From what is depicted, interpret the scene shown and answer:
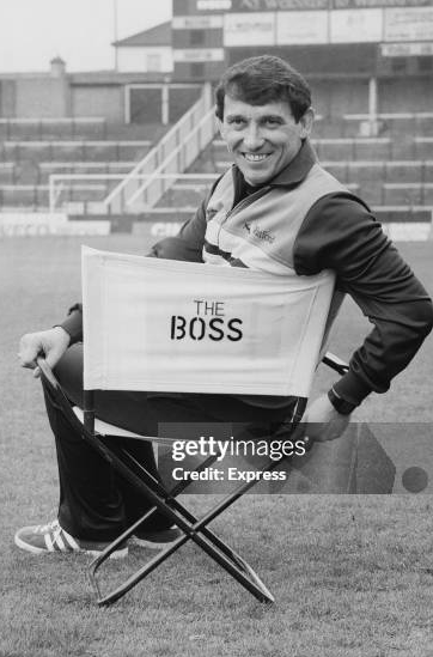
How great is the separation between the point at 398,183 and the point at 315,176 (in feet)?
119

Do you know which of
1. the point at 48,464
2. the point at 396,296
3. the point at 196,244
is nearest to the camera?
the point at 396,296

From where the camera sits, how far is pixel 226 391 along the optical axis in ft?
9.40

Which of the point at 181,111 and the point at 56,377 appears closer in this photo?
the point at 56,377

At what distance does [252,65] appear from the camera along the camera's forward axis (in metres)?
2.90

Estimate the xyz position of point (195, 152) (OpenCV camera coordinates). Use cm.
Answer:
(-72, -608, 4076)

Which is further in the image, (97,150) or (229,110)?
(97,150)

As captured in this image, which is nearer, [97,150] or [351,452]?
[351,452]

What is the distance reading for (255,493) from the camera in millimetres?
4391

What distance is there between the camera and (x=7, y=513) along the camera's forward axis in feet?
13.7

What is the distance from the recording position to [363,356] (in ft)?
9.39

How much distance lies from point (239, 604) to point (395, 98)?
42.6m

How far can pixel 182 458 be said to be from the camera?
305cm

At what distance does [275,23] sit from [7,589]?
39098 millimetres

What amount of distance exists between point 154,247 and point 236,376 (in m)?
0.70

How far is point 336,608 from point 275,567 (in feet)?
1.32

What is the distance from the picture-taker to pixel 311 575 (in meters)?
3.36

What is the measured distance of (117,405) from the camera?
2.97 m

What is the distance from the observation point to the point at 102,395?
118 inches

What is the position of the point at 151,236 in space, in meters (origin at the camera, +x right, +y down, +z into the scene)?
(-1.63, -2.30, 29.41)

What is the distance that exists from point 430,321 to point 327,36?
3868cm

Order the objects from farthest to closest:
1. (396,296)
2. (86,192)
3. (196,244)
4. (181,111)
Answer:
(181,111)
(86,192)
(196,244)
(396,296)

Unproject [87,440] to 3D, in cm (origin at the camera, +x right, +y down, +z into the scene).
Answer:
(-33, 29, 303)
